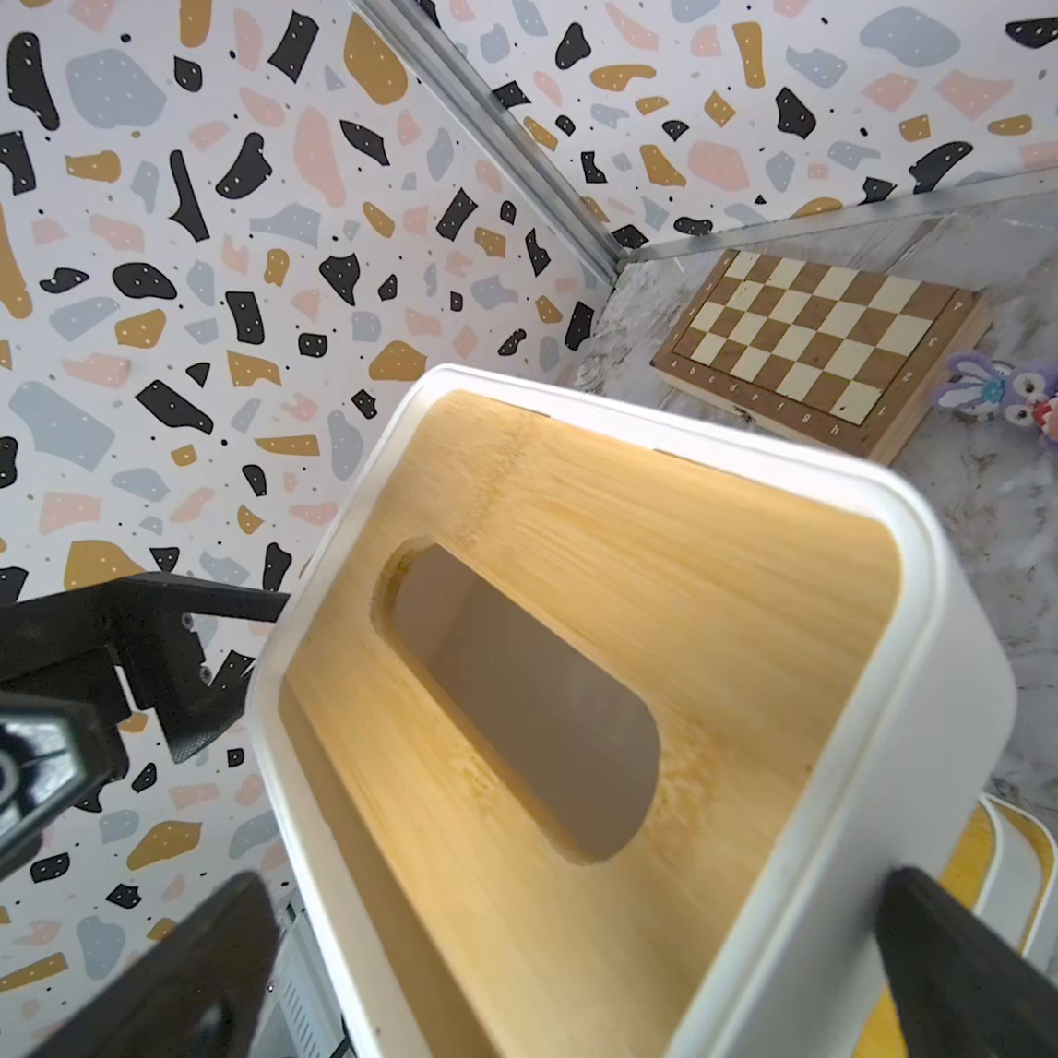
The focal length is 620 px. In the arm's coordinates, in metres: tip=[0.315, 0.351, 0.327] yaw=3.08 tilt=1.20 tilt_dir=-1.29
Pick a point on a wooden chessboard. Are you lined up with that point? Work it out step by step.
Wooden chessboard: at (815, 348)
Where the gripper would land, going straight down: (598, 906)
Offset right in the image ≈ 0.007 m
Offset up in the image ≈ 0.362 m
Image right, in the arm's axes = (cos(yaw), sin(yaw)) = (cos(3.08), sin(3.08)) = (-0.998, 0.062)
Image up, in the arm's axes = (-sin(yaw), cos(yaw)) = (-0.062, -0.998)
Move = offset right * image right + offset up * image up = 0.007 * (-0.998, 0.062) + 0.362 * (-0.062, -0.998) = (-0.029, -0.361) m
New position = tip + move = (0.315, 0.351) + (-0.029, -0.361) = (0.286, -0.010) m
Distance to move = sqrt((-0.029)^2 + (-0.361)^2) = 0.362 m
Lined up (within 0.02 m)? 0.362 >= 0.02, so no
